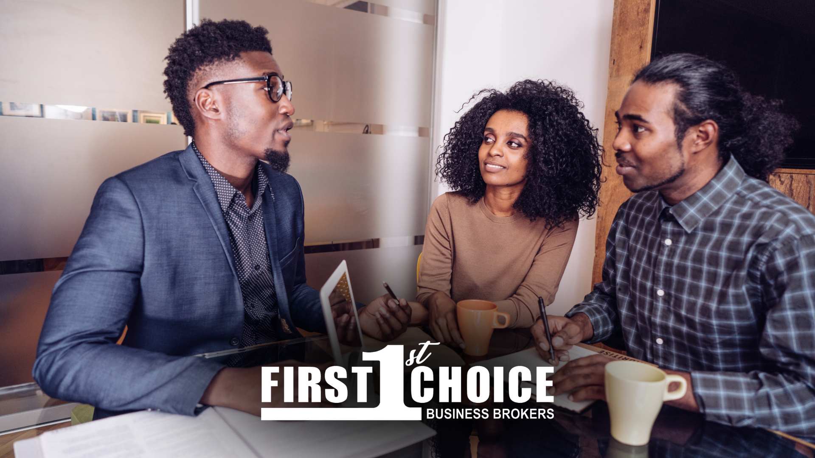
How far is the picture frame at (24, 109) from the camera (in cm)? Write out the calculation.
Endpoints: (2, 108), (41, 110)
True size ≈ 17.3 cm
Size in the image = √((41 - 2)² + (110 - 108)²) = 39 px
Focal length ≈ 490 px
Depth = focal length × true size / size in the image = 490 × 17.3 / 39 = 217.4 cm
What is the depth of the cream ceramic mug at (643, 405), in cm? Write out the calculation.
Endpoints: (641, 362), (641, 445)
True size ≈ 13.7 cm
Size in the image = 445 - 362 = 83 px
Depth = focal length × true size / size in the image = 490 × 13.7 / 83 = 80.9 cm
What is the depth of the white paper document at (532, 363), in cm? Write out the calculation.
Endpoints: (472, 363), (590, 404)
True size ≈ 29.0 cm
Size in the image = √((590 - 472)² + (404 - 363)²) = 125 px
Depth = focal length × true size / size in the image = 490 × 29.0 / 125 = 113.7 cm
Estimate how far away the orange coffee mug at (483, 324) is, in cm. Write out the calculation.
Endpoints: (482, 299), (482, 355)
True size ≈ 13.5 cm
Size in the image = 355 - 299 = 56 px
Depth = focal length × true size / size in the image = 490 × 13.5 / 56 = 118.1 cm
